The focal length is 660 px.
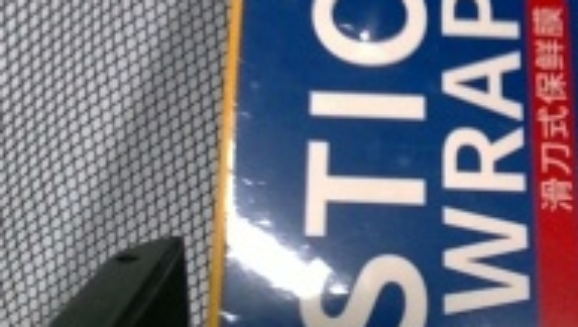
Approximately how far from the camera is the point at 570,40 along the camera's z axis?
0.08 metres

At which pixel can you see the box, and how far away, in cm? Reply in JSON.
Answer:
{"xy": [434, 174], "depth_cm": 7.8}

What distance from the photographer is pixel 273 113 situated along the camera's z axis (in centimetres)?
7.1

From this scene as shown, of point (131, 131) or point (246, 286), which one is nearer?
point (246, 286)

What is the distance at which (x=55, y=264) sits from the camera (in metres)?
0.21

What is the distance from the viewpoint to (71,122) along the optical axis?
212 millimetres

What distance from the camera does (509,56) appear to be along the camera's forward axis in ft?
0.27

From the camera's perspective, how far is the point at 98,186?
20.6cm

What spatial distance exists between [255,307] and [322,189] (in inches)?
0.55

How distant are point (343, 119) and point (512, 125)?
2.1cm

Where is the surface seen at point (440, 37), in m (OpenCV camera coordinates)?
(0.019, -0.016, 0.083)

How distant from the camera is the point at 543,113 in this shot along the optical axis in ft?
0.26

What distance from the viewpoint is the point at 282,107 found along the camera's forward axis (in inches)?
2.98

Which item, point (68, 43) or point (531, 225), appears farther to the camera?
point (68, 43)

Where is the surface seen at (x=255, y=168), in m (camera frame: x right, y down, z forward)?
(-0.003, 0.001, 0.066)

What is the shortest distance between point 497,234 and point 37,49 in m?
0.18

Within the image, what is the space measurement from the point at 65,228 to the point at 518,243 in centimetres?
16.4

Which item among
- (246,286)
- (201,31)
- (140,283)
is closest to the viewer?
(246,286)
